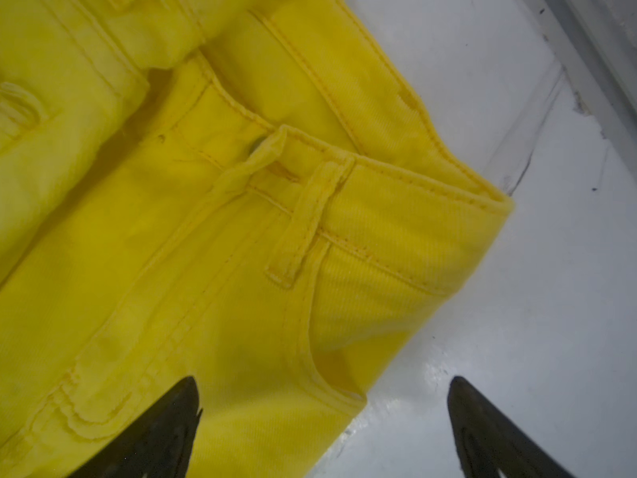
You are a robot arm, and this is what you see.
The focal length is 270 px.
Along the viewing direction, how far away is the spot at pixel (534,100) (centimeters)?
12.4 cm
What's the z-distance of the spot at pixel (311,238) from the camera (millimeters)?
98 mm
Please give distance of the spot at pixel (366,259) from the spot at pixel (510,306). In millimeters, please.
83 mm
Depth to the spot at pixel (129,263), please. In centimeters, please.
12.3 cm
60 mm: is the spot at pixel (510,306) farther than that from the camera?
Yes
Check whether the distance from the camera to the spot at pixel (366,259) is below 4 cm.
No
